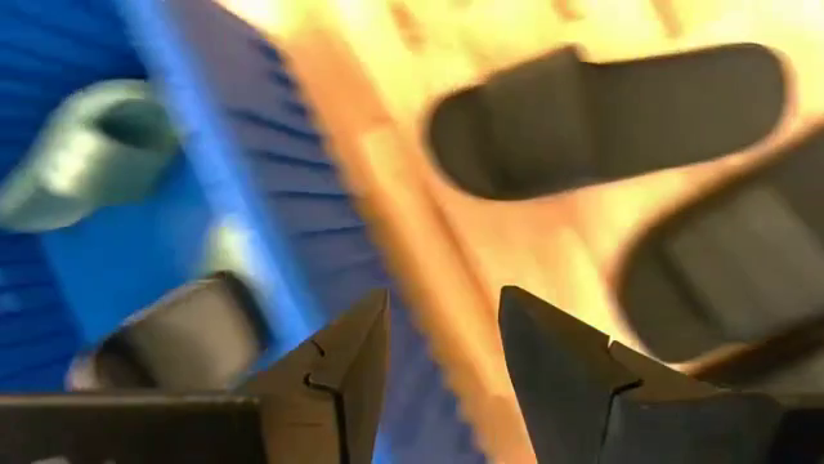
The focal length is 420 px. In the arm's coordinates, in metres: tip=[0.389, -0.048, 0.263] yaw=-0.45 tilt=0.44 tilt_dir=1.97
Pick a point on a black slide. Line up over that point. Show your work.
Black slide: pixel (571, 123)
Going straight down, the gripper lands at: (532, 238)
Offset right in the image ≈ 0.030 m
Offset up in the image ≈ 0.091 m
Image right, in the arm's axes = (cos(yaw), sin(yaw)) = (cos(-0.45), sin(-0.45)) = (0.900, -0.435)
Image up, in the arm's axes = (-sin(yaw), cos(yaw)) = (0.435, 0.900)
Move = offset right × image right + offset up × image up = 0.030 × (0.900, -0.435) + 0.091 × (0.435, 0.900) = (0.067, 0.069) m
Goal = tip + move = (0.389, -0.048) + (0.067, 0.069) = (0.456, 0.021) m
Distance to move = √(0.067² + 0.069²) = 0.096 m
Lined up to begin with (within 0.02 m)? 0.096 ≥ 0.02, so no
